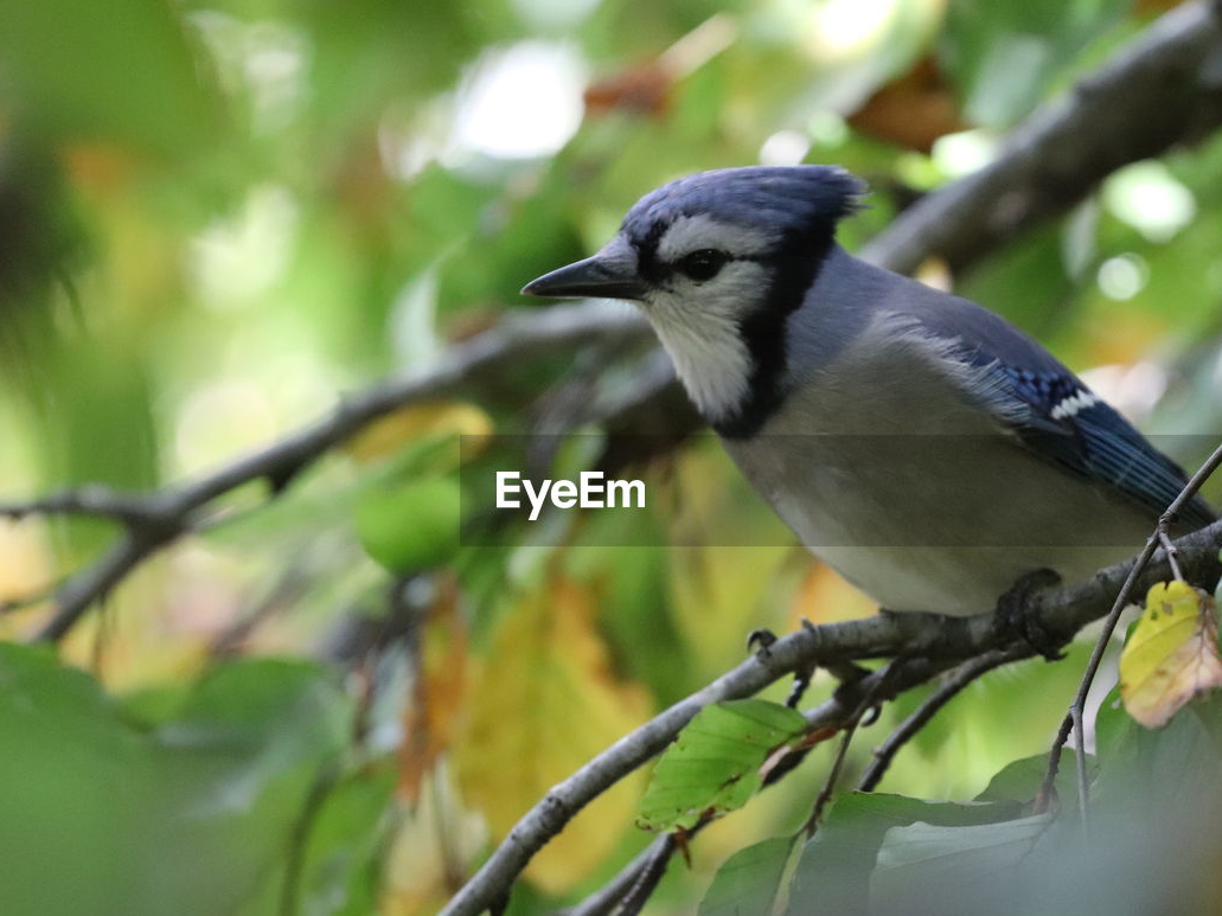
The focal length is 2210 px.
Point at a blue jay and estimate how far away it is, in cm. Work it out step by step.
Pixel: (876, 396)
Edges: (627, 221), (1113, 561)
Apparent size = √((1113 − 627)² + (561 − 221)²) = 593 px
True size ≈ 14.0 cm
Depth = focal length × true size / apparent size = 2210 × 14.0 / 593 = 52.2 cm
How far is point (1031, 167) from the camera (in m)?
0.634
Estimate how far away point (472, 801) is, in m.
0.536
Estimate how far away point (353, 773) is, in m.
0.544
